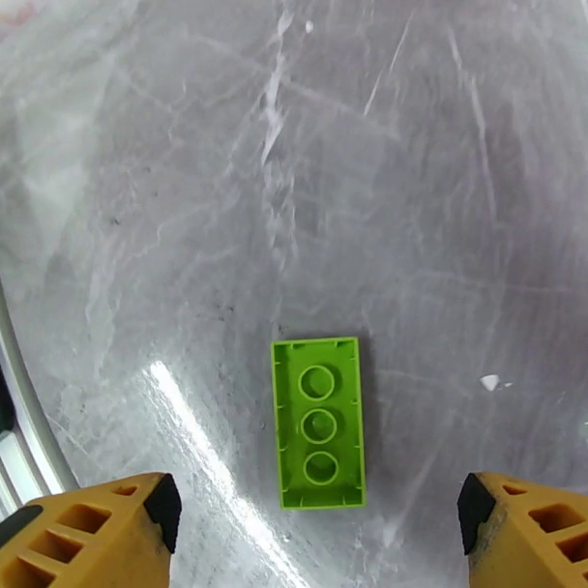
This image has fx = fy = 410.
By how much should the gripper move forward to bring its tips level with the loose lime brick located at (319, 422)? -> Roughly 5.0 cm ahead of the tips.
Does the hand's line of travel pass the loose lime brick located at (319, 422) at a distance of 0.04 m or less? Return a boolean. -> true
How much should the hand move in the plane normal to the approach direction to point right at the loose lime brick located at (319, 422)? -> Shift 0.1 cm left and 2.3 cm down.
